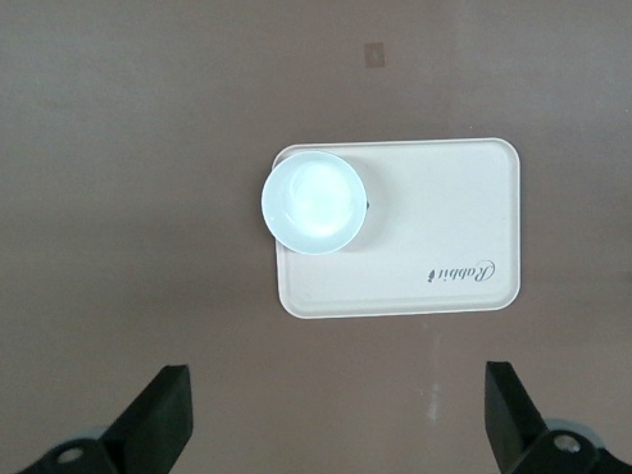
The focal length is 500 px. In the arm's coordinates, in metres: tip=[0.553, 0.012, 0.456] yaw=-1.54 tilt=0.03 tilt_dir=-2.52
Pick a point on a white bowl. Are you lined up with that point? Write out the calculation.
White bowl: at (314, 201)
Where the gripper would land: (356, 197)
Gap right in the picture ≈ -0.051 m
Gap up in the picture ≈ -0.006 m
Picture right, in the arm's axes = (cos(yaw), sin(yaw)) = (cos(-1.54), sin(-1.54)) = (0.031, -1.000)
Picture up, in the arm's axes = (-sin(yaw), cos(yaw)) = (1.000, 0.031)
Move = gap right × picture right + gap up × picture up = -0.051 × (0.031, -1.000) + (-0.006) × (1.000, 0.031) = (-0.008, 0.051) m
Target = tip + move = (0.553, 0.012) + (-0.008, 0.051) = (0.545, 0.063) m
Distance to move = √((-0.008)² + 0.051²) = 0.052 m
Lined up (within 0.02 m)? 0.052 ≥ 0.02, so no
